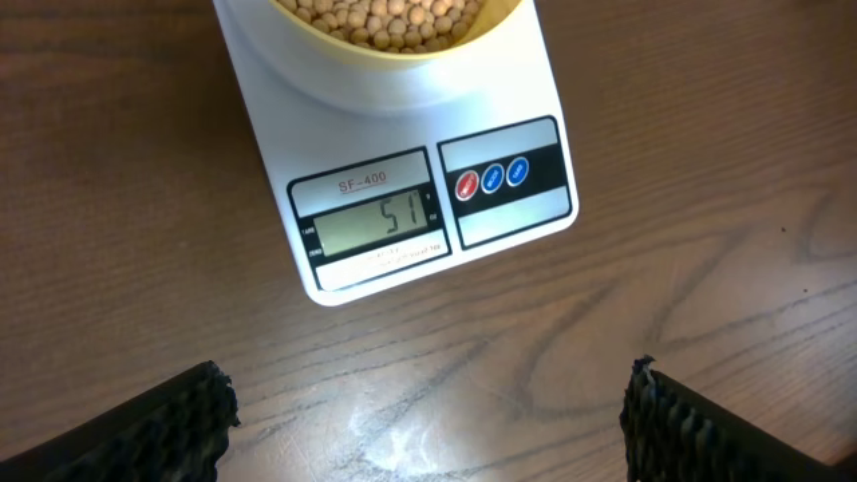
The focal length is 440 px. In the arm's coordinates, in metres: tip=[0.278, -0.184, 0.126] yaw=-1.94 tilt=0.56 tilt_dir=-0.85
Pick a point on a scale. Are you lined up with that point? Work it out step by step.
Scale: pixel (418, 158)
Where the gripper would land: (358, 314)
Error right in the picture ≈ 0.024 m
Error up in the picture ≈ 0.078 m
Picture right, in the arm's axes = (cos(yaw), sin(yaw)) = (cos(-1.94), sin(-1.94)) = (-0.361, -0.933)
Picture up, in the arm's axes = (-sin(yaw), cos(yaw)) = (0.933, -0.361)
Move = error right × picture right + error up × picture up = 0.024 × (-0.361, -0.933) + 0.078 × (0.933, -0.361) = (0.064, -0.051) m
Goal = tip + move = (0.278, -0.184) + (0.064, -0.051) = (0.342, -0.235) m
Length of the move = √(0.064² + (-0.051)²) = 0.082 m
Lined up (within 0.02 m)? 0.082 ≥ 0.02, so no
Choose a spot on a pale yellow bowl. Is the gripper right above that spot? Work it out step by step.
Pale yellow bowl: pixel (379, 60)
Where the gripper would land: (358, 314)
Error right in the picture ≈ -0.003 m
Error up in the picture ≈ 0.097 m
Picture right, in the arm's axes = (cos(yaw), sin(yaw)) = (cos(-1.94), sin(-1.94)) = (-0.361, -0.933)
Picture up, in the arm's axes = (-sin(yaw), cos(yaw)) = (0.933, -0.361)
Move = error right × picture right + error up × picture up = -0.003 × (-0.361, -0.933) + 0.097 × (0.933, -0.361) = (0.092, -0.032) m
Goal = tip + move = (0.278, -0.184) + (0.092, -0.032) = (0.370, -0.216) m
Length of the move = √(0.092² + (-0.032)²) = 0.097 m
Lined up (within 0.02 m)? 0.097 ≥ 0.02, so no
